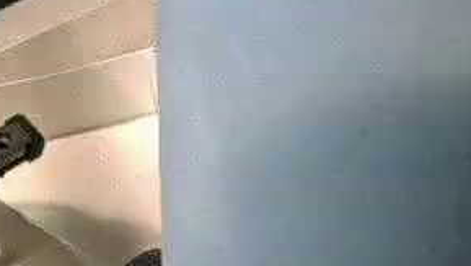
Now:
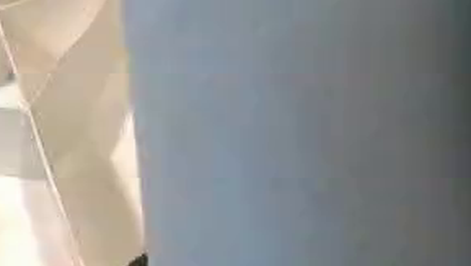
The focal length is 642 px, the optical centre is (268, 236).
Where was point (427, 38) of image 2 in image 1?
out of view
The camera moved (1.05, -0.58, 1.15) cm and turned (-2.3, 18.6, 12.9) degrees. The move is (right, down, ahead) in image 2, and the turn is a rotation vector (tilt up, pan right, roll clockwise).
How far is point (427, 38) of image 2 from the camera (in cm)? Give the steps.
In image 1: out of view, so can't triangulate
Depth by eye ≈ 4.1 cm
